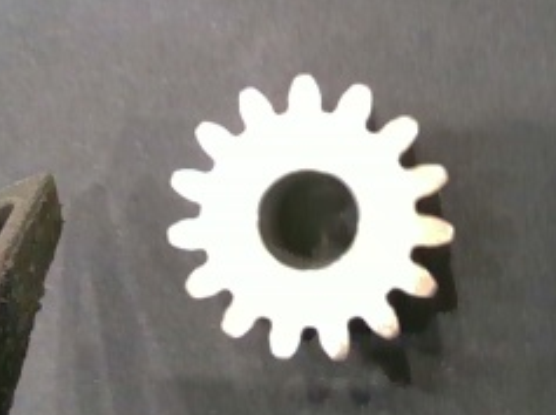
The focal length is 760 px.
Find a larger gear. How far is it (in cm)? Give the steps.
Position in the image: (306, 151)
Opposite edges: (201, 212), (449, 223)
Apparent size = √((449 − 201)² + (223 − 212)²) = 248 px
Real size ≈ 3.6 cm
Depth = focal length × real size ÷ apparent size = 760 × 3.6 ÷ 248 = 11.0 cm
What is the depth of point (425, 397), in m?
0.136
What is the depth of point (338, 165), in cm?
10.9
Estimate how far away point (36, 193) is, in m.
0.116
